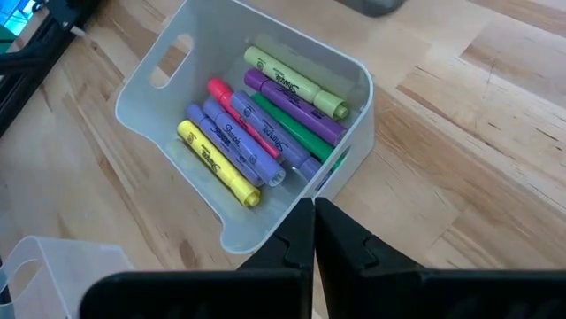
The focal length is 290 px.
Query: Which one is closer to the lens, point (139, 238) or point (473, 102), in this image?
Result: Going with point (473, 102).
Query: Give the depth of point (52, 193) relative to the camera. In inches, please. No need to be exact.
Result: Depth: 16 inches.
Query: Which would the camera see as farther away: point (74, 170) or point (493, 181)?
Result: Point (74, 170) is deeper.
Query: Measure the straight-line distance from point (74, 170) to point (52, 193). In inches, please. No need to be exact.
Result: 2 inches or so.
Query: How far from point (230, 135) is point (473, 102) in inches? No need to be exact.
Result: About 8 inches.
